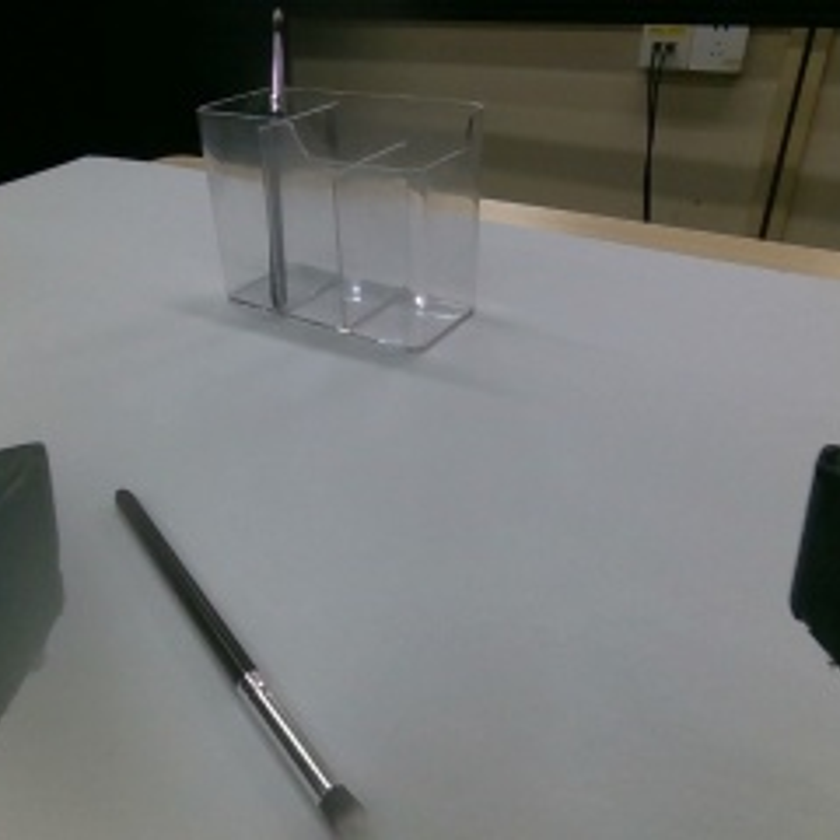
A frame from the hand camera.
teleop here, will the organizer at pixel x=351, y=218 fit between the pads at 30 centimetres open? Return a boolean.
true

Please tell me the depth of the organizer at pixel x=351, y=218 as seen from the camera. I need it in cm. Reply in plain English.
Roughly 33.6 centimetres.

